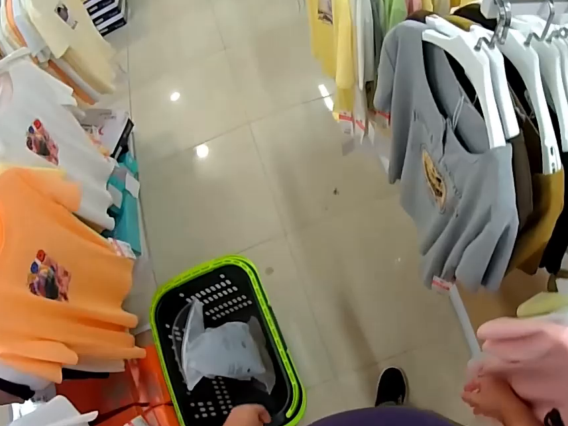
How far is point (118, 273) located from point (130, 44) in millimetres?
1811

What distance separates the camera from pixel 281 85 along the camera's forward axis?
1.839m

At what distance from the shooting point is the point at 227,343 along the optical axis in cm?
122.1

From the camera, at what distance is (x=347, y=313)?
1.432 m

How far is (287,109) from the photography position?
5.851ft

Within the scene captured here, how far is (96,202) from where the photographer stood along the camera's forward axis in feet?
3.870

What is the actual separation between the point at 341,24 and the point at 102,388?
1.184m

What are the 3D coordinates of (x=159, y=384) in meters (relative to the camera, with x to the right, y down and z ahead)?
(-0.437, 0.557, 1.234)

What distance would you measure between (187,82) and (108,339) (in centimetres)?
145.8

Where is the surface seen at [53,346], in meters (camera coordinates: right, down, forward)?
(-0.472, 0.241, 0.689)

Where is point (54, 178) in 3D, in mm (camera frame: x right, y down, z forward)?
(-593, -111, 927)

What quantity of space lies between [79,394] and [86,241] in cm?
47.8

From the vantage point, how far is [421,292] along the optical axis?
4.551 ft

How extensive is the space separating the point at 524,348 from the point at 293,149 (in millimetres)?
1327

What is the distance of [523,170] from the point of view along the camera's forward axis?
1.540ft

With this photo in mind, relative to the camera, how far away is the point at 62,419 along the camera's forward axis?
0.590 m

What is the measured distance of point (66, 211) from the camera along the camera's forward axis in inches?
36.90
